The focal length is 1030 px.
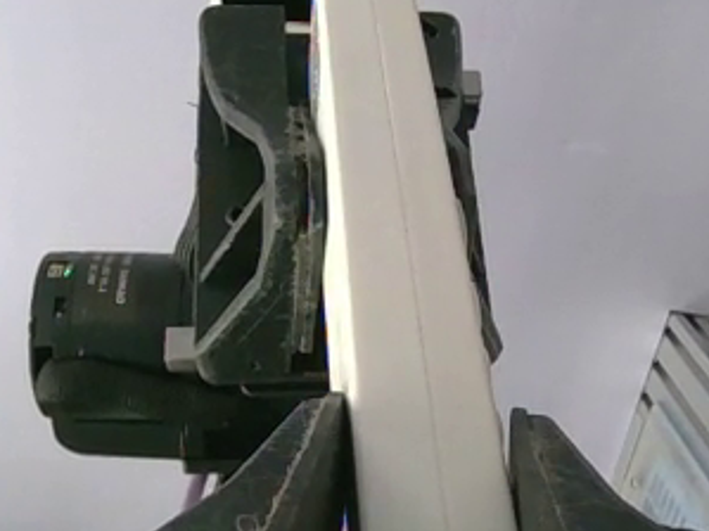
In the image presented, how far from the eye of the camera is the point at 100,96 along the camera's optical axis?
67.9cm

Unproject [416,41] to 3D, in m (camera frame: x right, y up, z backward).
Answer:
(0.012, 0.041, -0.190)

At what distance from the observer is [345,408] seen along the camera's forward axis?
5.49 inches

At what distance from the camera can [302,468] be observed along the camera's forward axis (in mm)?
114

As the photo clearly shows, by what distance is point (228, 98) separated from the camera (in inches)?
9.62

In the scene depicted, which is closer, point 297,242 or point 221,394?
point 297,242

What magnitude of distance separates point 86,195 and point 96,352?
0.395 m

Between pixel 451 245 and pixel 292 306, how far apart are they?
2.39 inches

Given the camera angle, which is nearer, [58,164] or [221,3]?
[221,3]

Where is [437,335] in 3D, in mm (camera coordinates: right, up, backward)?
(12, -10, -139)

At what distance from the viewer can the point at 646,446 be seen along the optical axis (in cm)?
78.4

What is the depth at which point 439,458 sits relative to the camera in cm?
12.5

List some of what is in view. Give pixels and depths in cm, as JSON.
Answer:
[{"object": "remote", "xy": [409, 335], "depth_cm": 14.0}]

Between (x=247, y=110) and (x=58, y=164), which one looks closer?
(x=247, y=110)

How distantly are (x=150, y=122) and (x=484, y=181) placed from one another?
22.9cm

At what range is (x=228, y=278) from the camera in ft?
0.795

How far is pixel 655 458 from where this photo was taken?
0.763m
